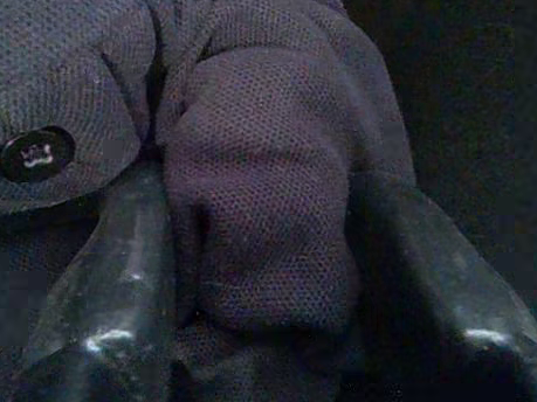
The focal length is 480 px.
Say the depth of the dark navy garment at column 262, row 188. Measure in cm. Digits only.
7.4
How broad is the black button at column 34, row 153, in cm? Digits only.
1.2
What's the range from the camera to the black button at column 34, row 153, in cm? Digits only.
7.2
